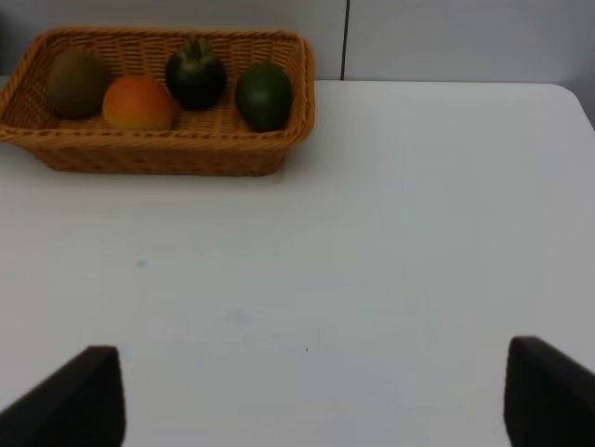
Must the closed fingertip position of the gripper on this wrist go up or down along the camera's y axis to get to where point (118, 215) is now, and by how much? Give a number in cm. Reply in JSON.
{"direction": "up", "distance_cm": 4.2}

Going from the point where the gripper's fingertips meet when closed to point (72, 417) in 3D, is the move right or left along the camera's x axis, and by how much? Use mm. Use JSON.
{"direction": "left", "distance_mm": 46}

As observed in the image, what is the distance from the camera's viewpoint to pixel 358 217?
1.727 ft

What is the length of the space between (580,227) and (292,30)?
364 mm

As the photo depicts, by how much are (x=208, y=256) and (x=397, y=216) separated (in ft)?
0.588

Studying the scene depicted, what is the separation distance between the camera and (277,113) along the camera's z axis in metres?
0.555

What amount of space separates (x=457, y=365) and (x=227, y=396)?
6.75 inches

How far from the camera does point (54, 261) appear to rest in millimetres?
489

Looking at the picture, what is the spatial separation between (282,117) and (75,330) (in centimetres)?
27.5

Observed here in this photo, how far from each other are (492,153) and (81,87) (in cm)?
42.6

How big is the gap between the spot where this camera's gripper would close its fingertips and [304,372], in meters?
0.305

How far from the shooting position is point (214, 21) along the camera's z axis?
2.057ft

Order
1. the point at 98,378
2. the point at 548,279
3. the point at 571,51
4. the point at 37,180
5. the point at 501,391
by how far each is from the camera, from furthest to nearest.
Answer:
the point at 571,51 → the point at 37,180 → the point at 548,279 → the point at 501,391 → the point at 98,378

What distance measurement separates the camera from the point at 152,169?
55.0 centimetres

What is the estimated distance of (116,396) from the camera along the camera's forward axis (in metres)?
0.120

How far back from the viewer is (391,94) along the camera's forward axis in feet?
2.188

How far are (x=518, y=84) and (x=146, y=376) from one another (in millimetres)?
540

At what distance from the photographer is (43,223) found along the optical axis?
20.44 inches

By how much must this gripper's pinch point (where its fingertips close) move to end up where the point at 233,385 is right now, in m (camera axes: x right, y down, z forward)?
(-0.050, 0.084, 0.289)

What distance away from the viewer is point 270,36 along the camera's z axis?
2.022 ft

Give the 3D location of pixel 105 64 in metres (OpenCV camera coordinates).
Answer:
(-0.209, -0.178, 0.620)

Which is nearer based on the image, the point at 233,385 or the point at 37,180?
the point at 233,385

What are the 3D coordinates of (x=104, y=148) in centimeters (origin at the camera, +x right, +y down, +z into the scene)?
(-16.7, -6.9, 49.2)

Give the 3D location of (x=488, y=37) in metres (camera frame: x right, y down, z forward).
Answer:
(0.218, -0.214, 0.641)

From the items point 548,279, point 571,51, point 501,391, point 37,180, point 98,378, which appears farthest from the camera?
point 571,51

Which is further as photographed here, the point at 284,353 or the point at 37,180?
the point at 37,180

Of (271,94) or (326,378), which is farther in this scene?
(271,94)
